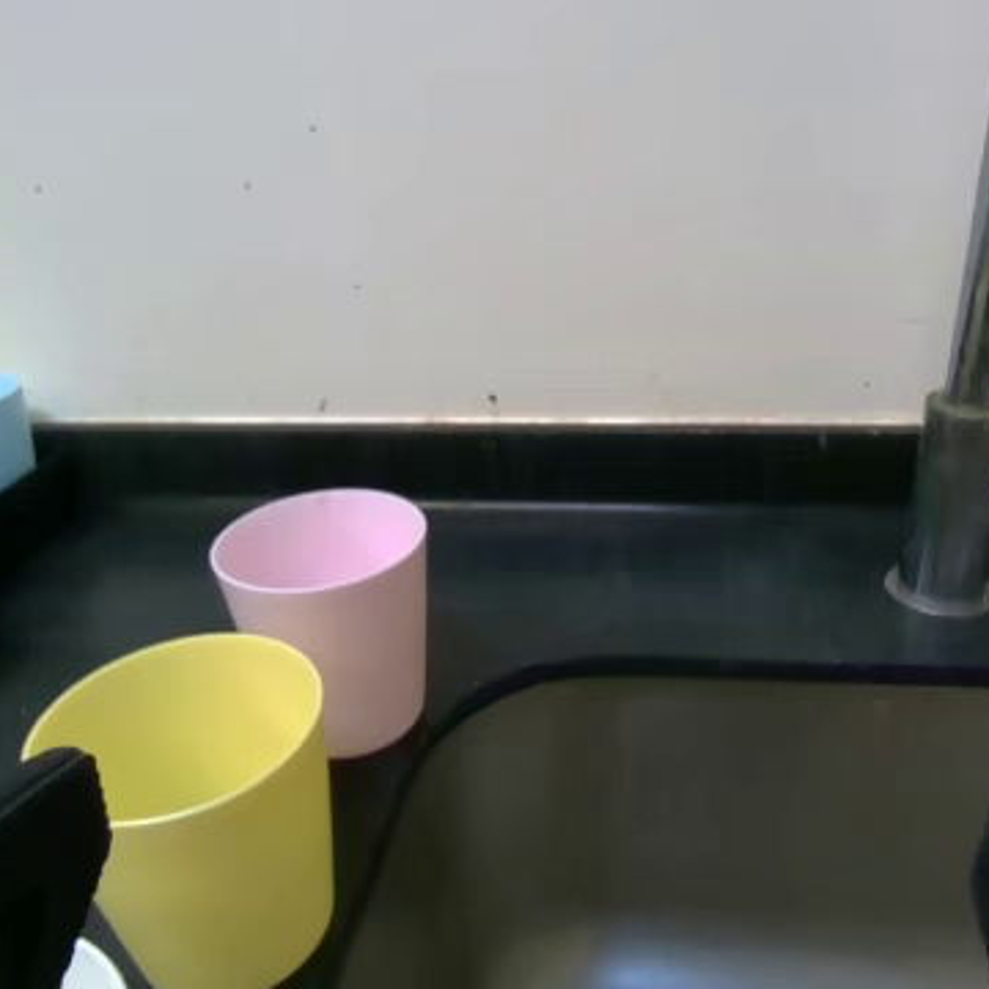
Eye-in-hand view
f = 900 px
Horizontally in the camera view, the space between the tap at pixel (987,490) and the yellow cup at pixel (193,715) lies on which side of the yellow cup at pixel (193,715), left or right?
right
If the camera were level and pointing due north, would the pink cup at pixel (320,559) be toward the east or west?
west
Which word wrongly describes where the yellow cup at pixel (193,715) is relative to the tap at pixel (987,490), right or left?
right
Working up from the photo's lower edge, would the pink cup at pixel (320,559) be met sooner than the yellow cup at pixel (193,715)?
no
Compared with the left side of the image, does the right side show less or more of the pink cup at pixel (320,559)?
less
